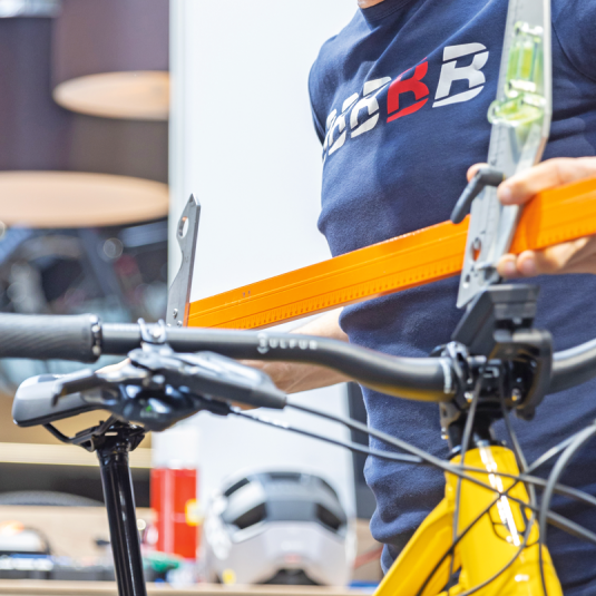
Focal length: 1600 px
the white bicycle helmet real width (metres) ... 0.24
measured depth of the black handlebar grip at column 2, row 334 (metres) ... 1.00
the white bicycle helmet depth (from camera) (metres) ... 2.48
